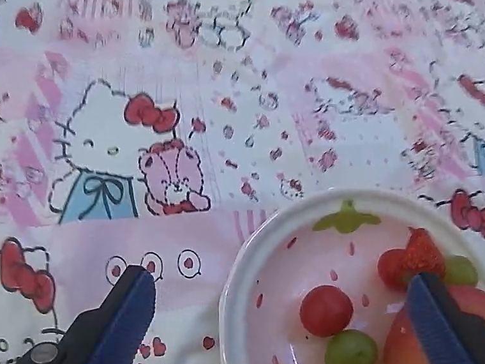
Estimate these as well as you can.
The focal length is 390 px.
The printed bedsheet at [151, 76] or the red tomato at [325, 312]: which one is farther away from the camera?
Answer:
The printed bedsheet
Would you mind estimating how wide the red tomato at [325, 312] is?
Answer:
Approximately 3.2 centimetres
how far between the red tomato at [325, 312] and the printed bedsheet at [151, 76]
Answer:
Approximately 23.3 centimetres
